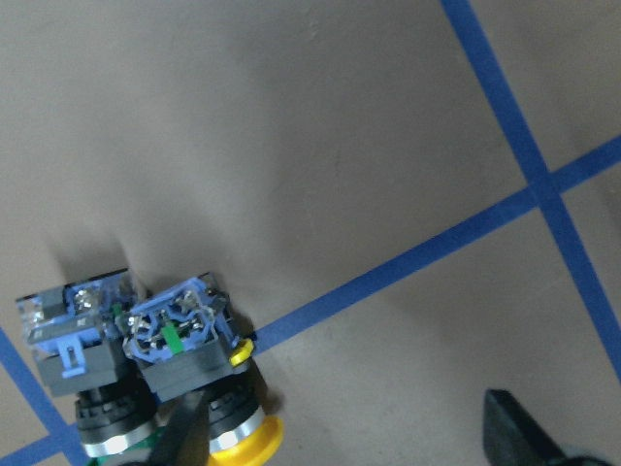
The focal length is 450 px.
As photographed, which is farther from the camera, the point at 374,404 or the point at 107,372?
the point at 374,404

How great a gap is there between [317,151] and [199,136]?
0.049 meters

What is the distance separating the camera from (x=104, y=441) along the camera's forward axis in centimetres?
16.8

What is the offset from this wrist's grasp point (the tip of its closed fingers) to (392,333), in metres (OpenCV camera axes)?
(0.023, -0.014, 0.038)

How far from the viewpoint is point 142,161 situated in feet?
0.612

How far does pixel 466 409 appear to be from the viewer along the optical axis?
20.4cm

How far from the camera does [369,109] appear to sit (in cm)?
18.4

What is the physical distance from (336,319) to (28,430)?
152 mm

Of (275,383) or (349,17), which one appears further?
(275,383)

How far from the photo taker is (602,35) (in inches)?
7.04

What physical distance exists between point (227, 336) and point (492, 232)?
0.387ft

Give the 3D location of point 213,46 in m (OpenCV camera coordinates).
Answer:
(-0.040, -0.076, 0.180)

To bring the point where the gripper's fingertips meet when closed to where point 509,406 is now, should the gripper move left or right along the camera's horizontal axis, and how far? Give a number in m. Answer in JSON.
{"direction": "right", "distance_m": 0.045}

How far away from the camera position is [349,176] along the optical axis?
7.40 inches

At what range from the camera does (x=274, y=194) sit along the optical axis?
189 mm

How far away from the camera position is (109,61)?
0.592 feet

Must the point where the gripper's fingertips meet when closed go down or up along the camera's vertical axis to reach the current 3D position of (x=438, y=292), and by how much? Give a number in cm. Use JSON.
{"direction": "up", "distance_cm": 3.2}

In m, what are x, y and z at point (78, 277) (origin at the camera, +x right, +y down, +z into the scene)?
(-0.102, 0.018, 0.194)

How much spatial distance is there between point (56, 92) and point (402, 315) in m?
0.171

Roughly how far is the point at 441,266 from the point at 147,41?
0.153 m

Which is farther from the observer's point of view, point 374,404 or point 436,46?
point 374,404

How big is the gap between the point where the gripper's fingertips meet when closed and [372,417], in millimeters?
53

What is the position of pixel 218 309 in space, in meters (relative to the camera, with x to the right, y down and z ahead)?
(-0.037, 0.030, 0.179)

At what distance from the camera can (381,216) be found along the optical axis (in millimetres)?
191
